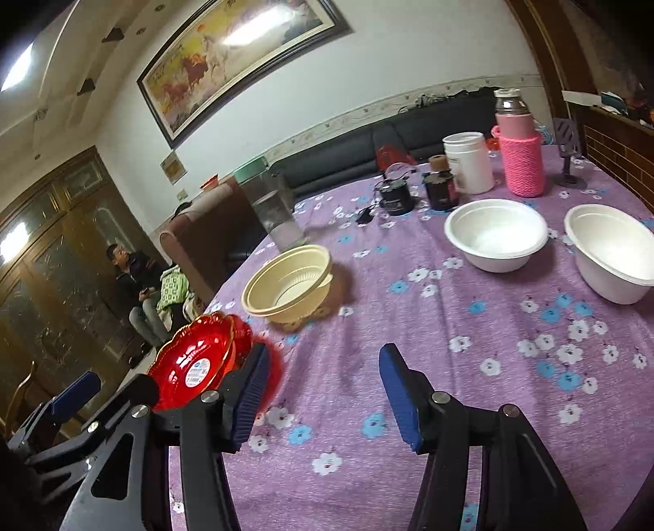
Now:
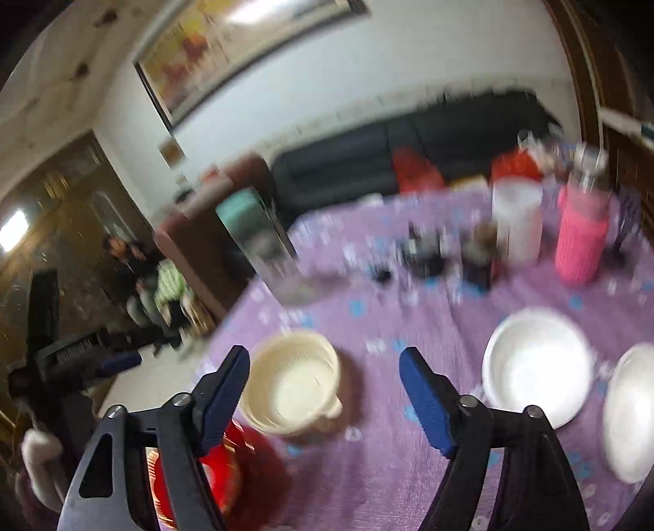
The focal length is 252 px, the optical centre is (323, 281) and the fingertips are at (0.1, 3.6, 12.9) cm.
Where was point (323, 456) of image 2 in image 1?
[319, 335]
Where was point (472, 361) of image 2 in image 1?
[441, 246]
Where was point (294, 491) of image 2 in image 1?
[291, 369]
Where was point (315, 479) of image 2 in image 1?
[312, 356]
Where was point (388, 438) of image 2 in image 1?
[378, 309]
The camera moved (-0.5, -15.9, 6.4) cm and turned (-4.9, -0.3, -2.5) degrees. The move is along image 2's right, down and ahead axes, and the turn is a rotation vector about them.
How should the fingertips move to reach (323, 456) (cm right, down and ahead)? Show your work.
Match in image 1: (319, 335)
Lens distortion: too large to triangulate
Depth ≈ 23.3 cm
Right of the camera ≈ 0.0 cm
Down from the camera ≈ 19.7 cm
Offset = (right, down, depth) - fingertips = (0.0, 19.7, 23.3) - (0.1, 3.6, 12.9) = (-0.1, 16.1, 10.4) cm
If I closed now, would that point be between the fingertips? no
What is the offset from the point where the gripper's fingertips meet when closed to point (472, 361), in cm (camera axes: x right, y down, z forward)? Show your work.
Match in image 1: (441, 246)
Lens distortion: too large to triangulate
Depth ≈ 24.4 cm
Right of the camera ≈ 17.3 cm
Down from the camera ≈ 9.2 cm
Offset = (right, down, depth) - fingertips = (17.3, 9.2, 24.4) - (0.1, 3.6, 12.9) = (17.2, 5.6, 11.5) cm
If I closed now, would that point be between the fingertips? no
